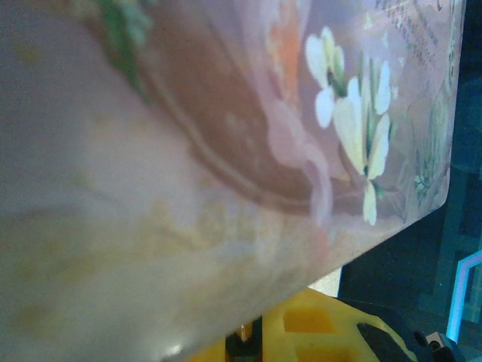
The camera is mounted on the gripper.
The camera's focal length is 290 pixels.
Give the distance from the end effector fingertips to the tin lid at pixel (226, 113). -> 62 mm
